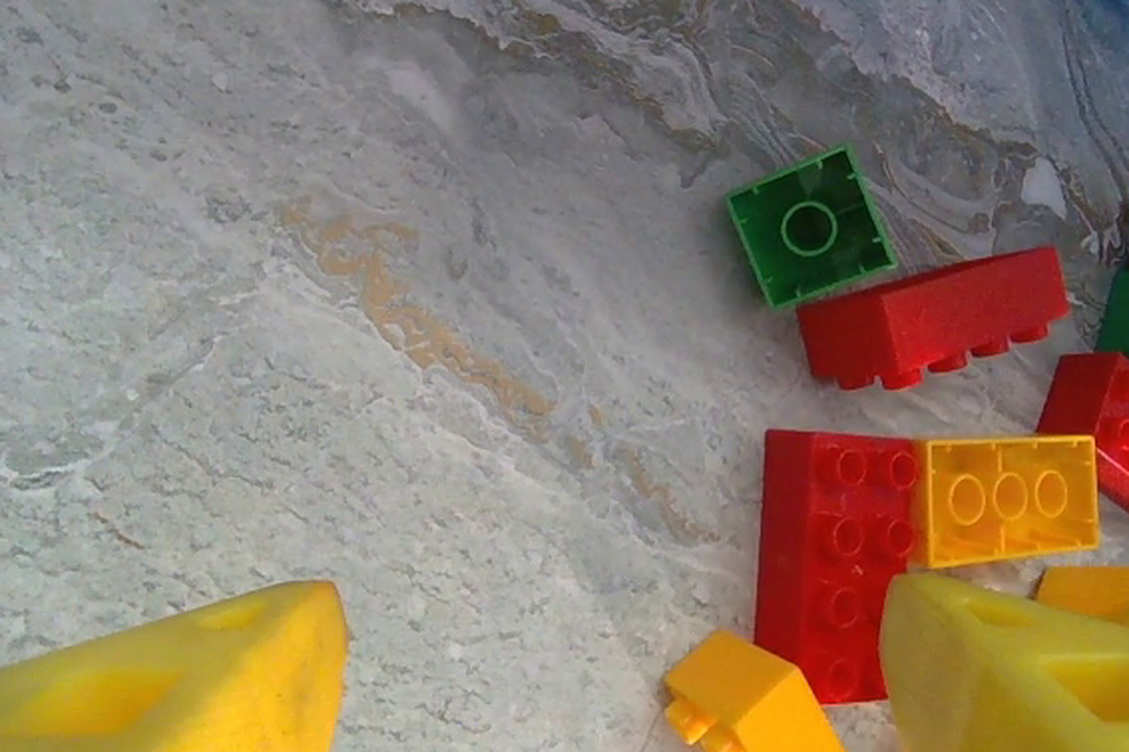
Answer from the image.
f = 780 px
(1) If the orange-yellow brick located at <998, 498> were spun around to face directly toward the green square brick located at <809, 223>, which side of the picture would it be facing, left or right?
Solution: left
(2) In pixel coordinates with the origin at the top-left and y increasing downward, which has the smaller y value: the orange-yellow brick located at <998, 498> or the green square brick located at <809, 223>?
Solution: the green square brick
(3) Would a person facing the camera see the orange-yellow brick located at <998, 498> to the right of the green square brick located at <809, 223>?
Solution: no
